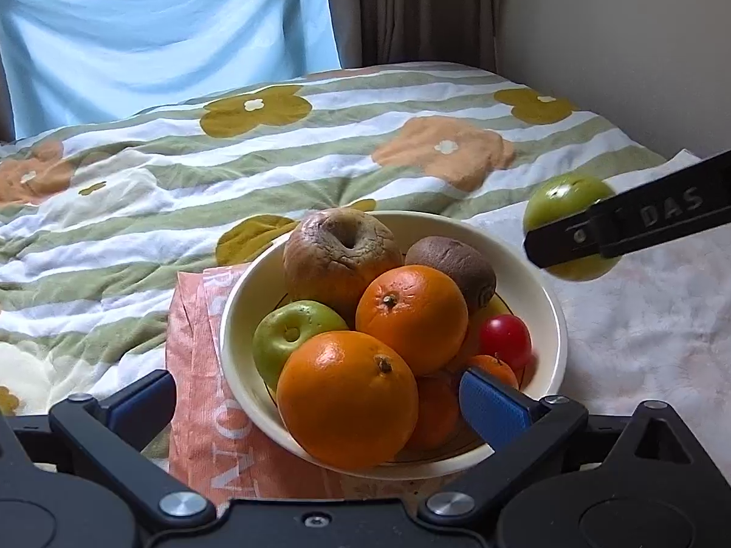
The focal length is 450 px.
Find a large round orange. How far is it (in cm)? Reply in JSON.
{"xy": [347, 398], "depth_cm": 16.7}
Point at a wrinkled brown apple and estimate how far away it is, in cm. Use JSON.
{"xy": [339, 252], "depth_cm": 24.8}
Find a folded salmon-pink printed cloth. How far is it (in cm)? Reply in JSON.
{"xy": [199, 335], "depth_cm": 28.2}
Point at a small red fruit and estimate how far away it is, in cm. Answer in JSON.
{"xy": [505, 338], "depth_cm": 23.5}
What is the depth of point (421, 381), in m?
0.209
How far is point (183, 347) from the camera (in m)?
0.276
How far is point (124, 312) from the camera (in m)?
0.588
